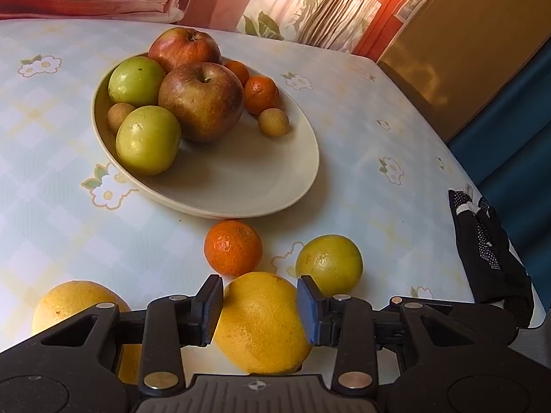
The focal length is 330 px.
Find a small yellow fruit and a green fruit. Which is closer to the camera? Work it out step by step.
Small yellow fruit: at (273, 123), depth ~ 29.5 cm
Green fruit: at (135, 79), depth ~ 22.6 cm
Compare the depths: 22.6 < 29.5
Answer: green fruit
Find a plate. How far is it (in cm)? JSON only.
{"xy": [243, 175], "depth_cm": 26.9}
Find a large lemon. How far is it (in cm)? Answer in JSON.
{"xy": [260, 335], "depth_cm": 14.7}
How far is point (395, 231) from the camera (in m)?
0.318
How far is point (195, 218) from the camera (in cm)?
23.3
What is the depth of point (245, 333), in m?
0.149
